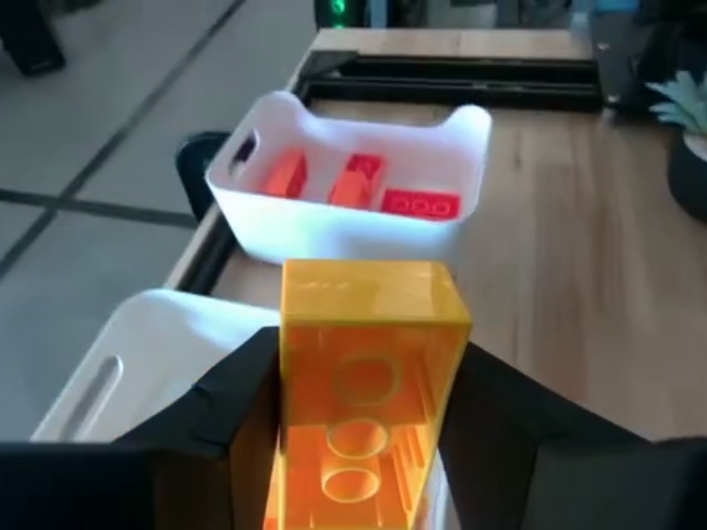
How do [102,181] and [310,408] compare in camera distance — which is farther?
[102,181]

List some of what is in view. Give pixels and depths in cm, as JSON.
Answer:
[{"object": "yellow-orange block", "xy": [364, 374], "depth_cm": 8.5}]

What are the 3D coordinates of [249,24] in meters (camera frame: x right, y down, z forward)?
(-0.633, -1.462, 2.853)

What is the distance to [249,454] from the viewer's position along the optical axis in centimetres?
6.6

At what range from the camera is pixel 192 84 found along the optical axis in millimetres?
2403

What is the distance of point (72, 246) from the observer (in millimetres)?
1652

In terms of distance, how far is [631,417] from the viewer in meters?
0.299

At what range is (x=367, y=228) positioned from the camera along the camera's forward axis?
0.325 meters

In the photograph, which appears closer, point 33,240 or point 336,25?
point 33,240

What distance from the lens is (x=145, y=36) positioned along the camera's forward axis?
112.92 inches

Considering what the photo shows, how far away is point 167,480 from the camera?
0.114ft

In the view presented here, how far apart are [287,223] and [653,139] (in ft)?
1.196

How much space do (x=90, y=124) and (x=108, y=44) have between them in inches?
37.06

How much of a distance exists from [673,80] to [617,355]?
289 mm

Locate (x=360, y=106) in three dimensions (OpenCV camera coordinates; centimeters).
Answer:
(0.6, -18.0, 54.7)

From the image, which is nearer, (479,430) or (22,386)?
(479,430)

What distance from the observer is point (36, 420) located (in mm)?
1208

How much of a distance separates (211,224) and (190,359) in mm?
135
